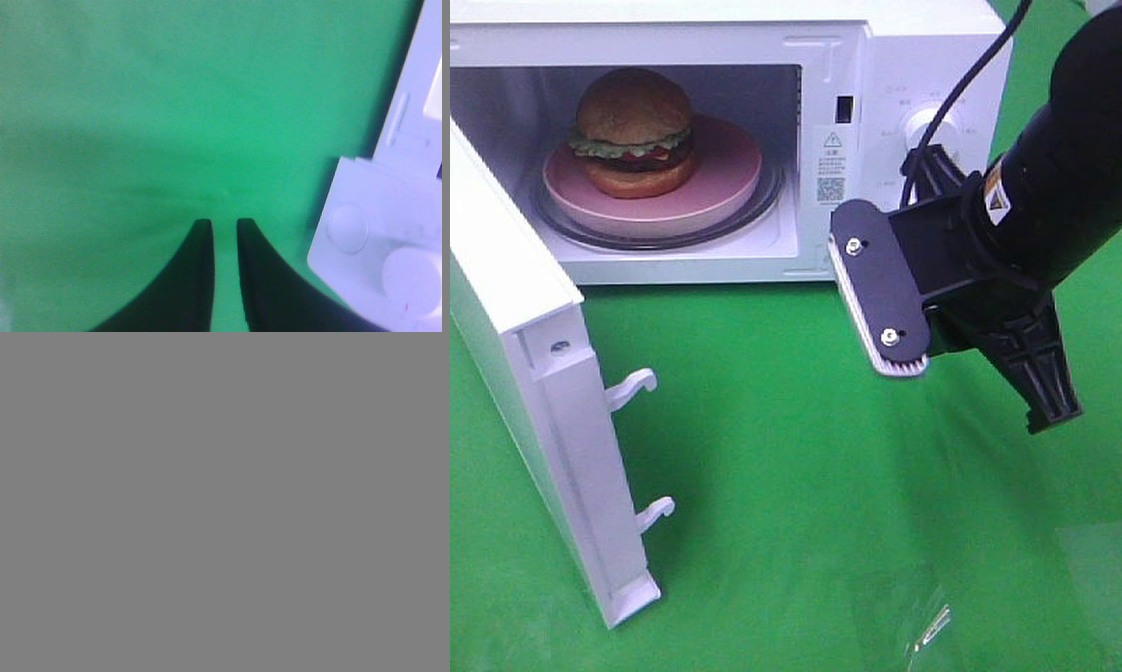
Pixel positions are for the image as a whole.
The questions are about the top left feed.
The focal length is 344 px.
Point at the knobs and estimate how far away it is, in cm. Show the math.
Position in the image: (349, 229)
Edge pixels: (334, 213), (364, 243)
Apparent size = sqrt((364 - 334)^2 + (243 - 213)^2) = 42 px
Physical size ≈ 3.1 cm
Depth = focal length * physical size / apparent size = 344 * 3.1 / 42 = 25.4 cm
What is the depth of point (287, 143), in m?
0.267
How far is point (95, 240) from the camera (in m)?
0.220
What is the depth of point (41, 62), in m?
0.178
